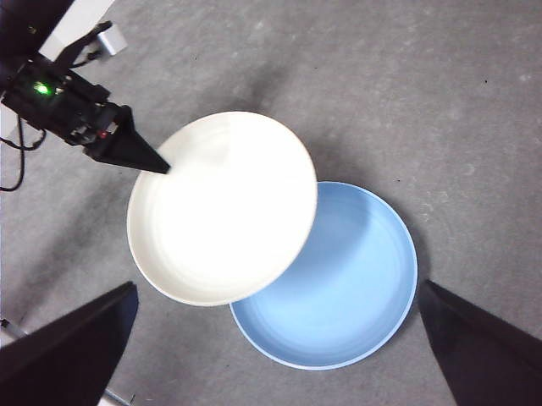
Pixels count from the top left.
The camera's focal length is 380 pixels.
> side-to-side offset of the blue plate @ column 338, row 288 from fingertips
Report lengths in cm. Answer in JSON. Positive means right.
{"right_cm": 6.3}
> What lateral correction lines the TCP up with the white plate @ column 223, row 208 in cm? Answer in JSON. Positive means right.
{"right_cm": -5.8}
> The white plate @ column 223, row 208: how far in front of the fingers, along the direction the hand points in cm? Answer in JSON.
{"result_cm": 27.1}
